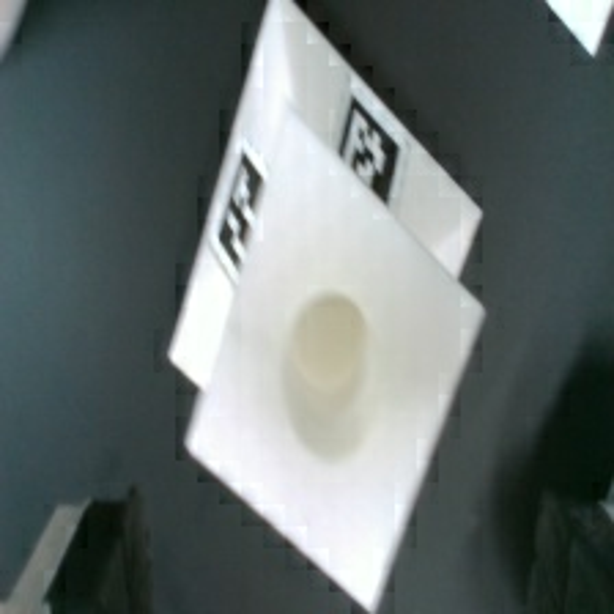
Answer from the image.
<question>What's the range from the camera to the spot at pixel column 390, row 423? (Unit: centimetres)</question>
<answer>Its depth is about 11.4 cm.</answer>
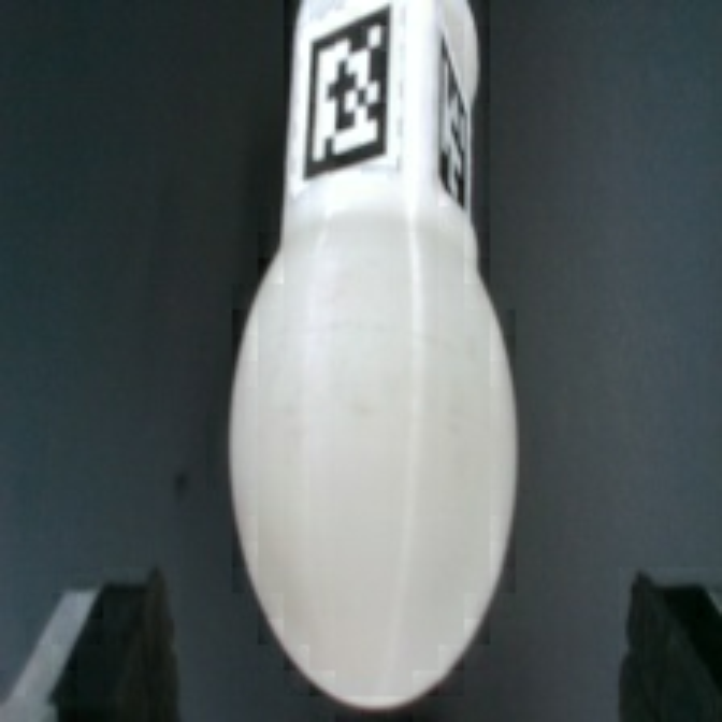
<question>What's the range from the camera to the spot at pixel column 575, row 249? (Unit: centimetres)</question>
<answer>Its depth is about 14.6 cm.</answer>
